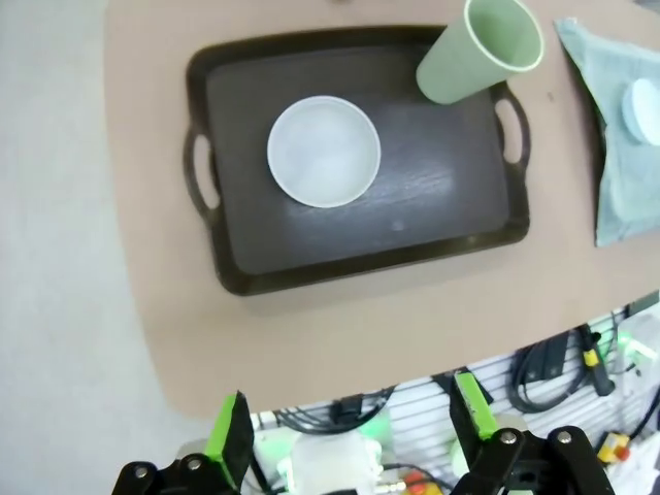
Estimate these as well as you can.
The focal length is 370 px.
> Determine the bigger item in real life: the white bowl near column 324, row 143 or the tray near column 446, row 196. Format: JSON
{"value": "tray"}
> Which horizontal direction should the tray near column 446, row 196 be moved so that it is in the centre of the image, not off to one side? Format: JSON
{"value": "left"}
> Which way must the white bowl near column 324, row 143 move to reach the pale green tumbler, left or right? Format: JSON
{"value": "right"}
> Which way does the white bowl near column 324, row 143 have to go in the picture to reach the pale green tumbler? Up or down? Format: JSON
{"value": "up"}
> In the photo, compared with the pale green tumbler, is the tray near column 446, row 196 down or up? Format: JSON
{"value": "down"}
